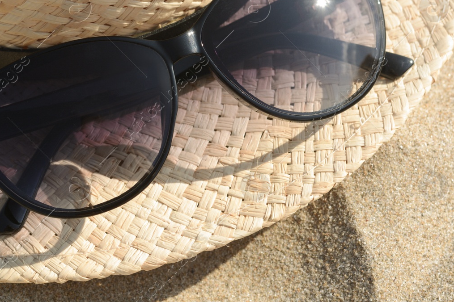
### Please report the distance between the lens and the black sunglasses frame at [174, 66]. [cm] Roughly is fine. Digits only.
22

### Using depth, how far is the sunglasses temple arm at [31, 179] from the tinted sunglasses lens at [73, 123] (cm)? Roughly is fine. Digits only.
2

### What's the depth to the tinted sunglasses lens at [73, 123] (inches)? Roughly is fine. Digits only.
8

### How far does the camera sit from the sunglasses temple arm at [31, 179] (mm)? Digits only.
206

